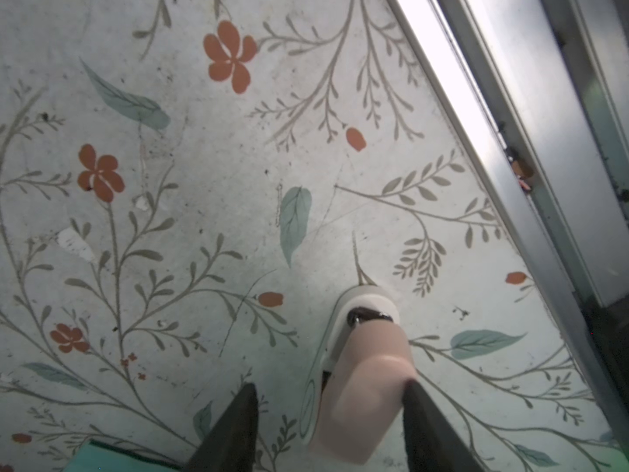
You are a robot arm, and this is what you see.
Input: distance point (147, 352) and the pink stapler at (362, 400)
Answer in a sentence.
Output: The distance from point (147, 352) to the pink stapler at (362, 400) is 0.101 m.
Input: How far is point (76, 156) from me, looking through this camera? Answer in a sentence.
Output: The depth of point (76, 156) is 0.113 m.
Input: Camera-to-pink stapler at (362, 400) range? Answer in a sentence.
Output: Relative to the camera, the pink stapler at (362, 400) sits at a depth of 0.095 m.
